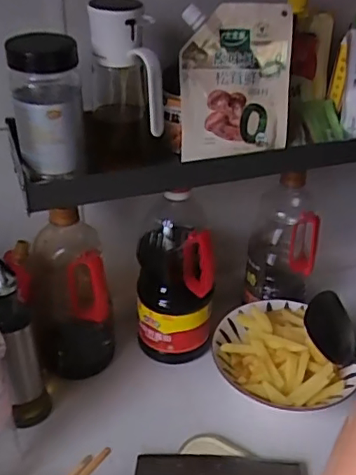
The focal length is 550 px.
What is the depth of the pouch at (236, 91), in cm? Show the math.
Opposite edges: (230, 2), (230, 156)
Actual span: about 17.2 cm
Apparent span = 156 - 2 = 154 px
Depth = focal length * actual span / apparent span = 550 * 17.2 / 154 = 61.4 cm
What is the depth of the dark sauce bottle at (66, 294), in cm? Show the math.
Opposite edges: (53, 209), (85, 379)
Actual span: about 22.3 cm
Apparent span = sqrt((85 - 53)^2 + (379 - 209)^2) = 173 px
Depth = focal length * actual span / apparent span = 550 * 22.3 / 173 = 70.9 cm
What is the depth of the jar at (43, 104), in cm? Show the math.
Opposite edges: (37, 32), (57, 176)
Actual span: about 14.2 cm
Apparent span = sqrt((57 - 37)^2 + (176 - 32)^2) = 145 px
Depth = focal length * actual span / apparent span = 550 * 14.2 / 145 = 53.9 cm
